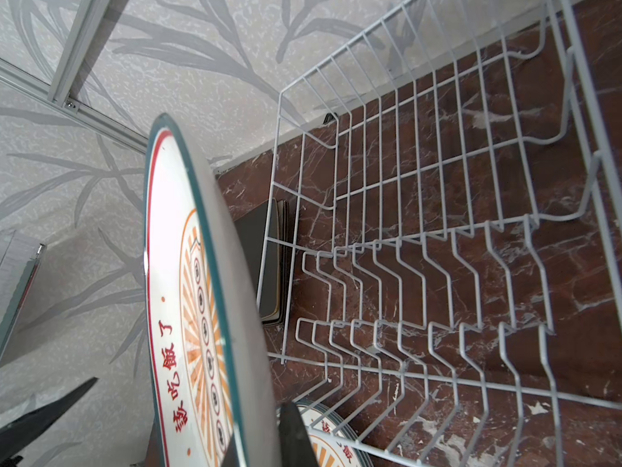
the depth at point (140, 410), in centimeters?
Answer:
Looks like 71.0 cm.
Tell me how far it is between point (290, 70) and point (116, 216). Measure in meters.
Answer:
About 0.532 m.
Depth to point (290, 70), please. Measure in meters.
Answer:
Around 0.552 m.
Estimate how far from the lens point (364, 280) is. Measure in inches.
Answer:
The depth is 17.4 in.
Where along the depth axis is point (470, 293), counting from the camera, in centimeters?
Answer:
Approximately 35.9 cm.
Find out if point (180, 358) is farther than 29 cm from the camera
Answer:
No
